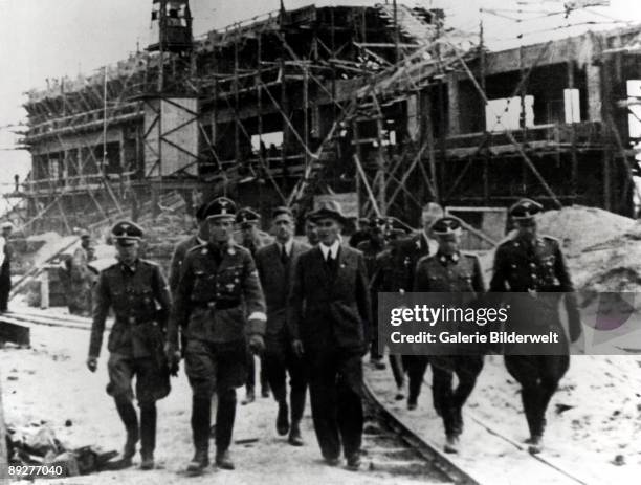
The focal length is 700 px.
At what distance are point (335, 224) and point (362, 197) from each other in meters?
9.91

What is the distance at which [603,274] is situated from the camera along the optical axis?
7.31 m

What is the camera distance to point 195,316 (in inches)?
192

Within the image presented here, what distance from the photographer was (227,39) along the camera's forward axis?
14.6 metres

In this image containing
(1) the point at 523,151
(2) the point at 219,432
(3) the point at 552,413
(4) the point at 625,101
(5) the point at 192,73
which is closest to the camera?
(2) the point at 219,432

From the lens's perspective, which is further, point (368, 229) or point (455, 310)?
point (368, 229)

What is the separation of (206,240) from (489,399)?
114 inches

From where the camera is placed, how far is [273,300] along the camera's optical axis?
5.75m

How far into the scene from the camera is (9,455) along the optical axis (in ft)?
17.0

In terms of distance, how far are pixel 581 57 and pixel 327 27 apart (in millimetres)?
4531

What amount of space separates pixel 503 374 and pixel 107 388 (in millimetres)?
3807

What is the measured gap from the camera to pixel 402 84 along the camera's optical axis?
13828 mm

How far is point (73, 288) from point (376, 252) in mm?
6331

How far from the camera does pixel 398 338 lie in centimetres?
553

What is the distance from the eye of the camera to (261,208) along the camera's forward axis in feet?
58.3

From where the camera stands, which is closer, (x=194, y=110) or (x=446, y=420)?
(x=446, y=420)

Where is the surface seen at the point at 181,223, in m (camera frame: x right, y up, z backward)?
(-2.63, 0.36, -13.34)

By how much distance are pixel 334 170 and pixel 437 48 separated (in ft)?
11.2

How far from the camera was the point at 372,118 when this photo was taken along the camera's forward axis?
1427cm

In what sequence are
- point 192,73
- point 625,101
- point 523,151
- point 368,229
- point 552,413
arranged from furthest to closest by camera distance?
point 192,73, point 523,151, point 625,101, point 368,229, point 552,413

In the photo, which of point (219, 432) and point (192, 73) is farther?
point (192, 73)

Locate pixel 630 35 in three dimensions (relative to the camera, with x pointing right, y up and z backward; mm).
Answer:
(4699, 3149, -10688)

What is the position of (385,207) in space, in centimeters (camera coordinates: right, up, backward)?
(130, 69, -1395)
